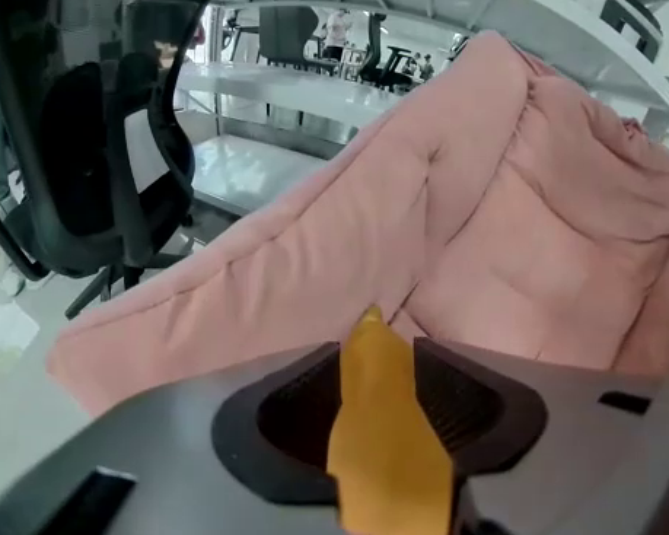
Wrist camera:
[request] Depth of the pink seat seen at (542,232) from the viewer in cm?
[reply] I'd say 24.4 centimetres.
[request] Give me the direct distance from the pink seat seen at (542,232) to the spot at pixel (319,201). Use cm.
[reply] Best guess: 33.5 centimetres.
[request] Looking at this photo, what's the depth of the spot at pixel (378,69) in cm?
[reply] It's roughly 165.7 centimetres from the lens.
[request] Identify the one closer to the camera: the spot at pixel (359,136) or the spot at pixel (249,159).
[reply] The spot at pixel (359,136), by the look of it.
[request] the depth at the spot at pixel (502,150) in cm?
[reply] Approximately 23.9 centimetres.
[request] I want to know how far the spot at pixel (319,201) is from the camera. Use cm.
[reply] Its depth is about 19.1 centimetres.
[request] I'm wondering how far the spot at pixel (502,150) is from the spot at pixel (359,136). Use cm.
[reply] Estimated: 22.7 centimetres.
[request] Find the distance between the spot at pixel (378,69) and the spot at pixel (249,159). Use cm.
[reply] Estimated: 174.9 centimetres.
